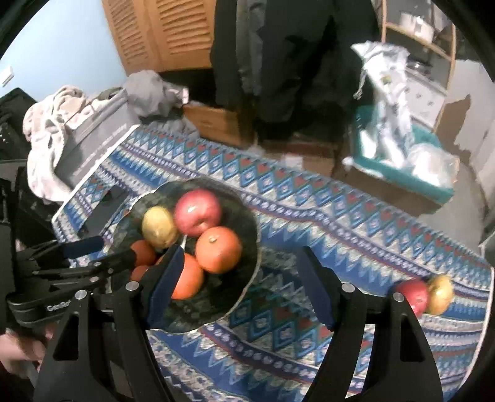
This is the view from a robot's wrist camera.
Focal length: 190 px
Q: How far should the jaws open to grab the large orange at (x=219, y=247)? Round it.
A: I'd estimate 6 centimetres.
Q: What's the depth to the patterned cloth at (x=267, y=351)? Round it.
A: The patterned cloth at (x=267, y=351) sits about 18 centimetres away.
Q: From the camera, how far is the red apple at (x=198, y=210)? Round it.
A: That's 26 centimetres.
